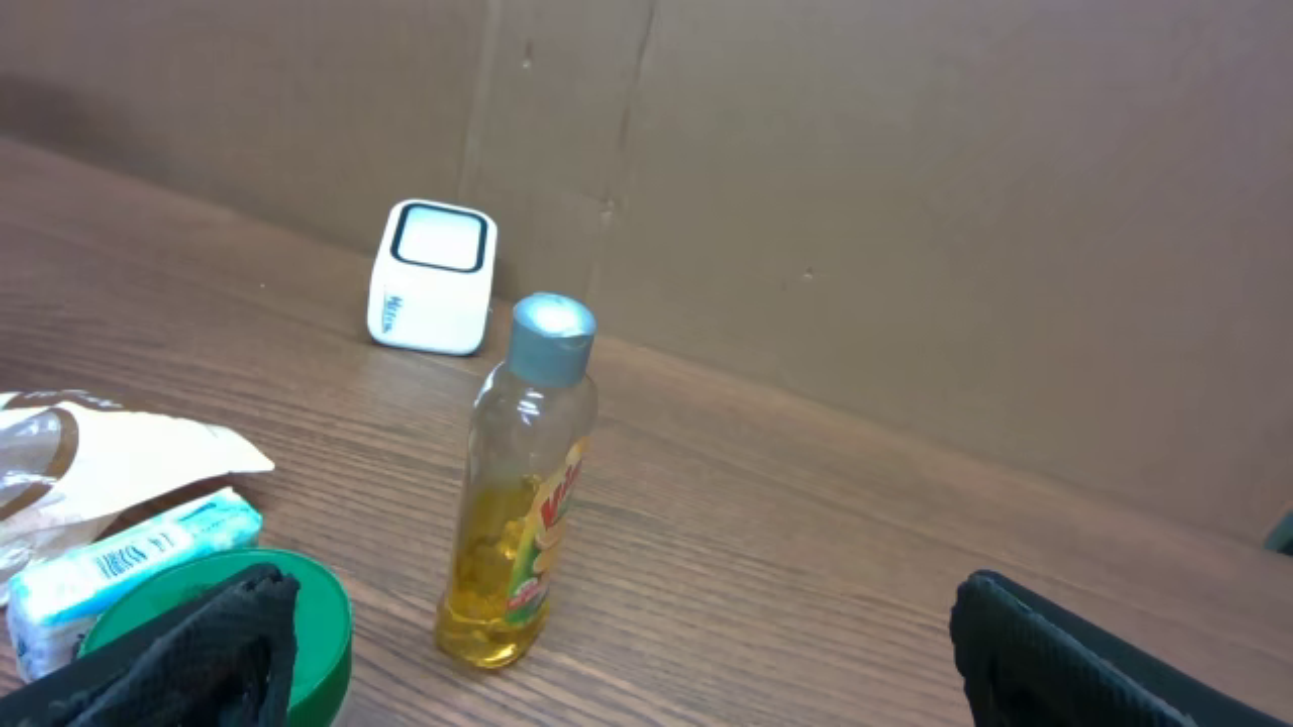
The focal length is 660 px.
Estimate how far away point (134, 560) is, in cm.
23.3
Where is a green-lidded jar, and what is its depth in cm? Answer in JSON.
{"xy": [326, 625], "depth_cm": 19.2}
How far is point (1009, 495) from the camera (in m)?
0.555
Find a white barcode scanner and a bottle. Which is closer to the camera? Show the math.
White barcode scanner: pixel (433, 269), depth: about 51.2 cm
Bottle: pixel (536, 400), depth: about 23.9 cm
Comparison: 23.9 < 51.2
Closer to the camera: bottle
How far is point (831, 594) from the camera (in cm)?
38.7
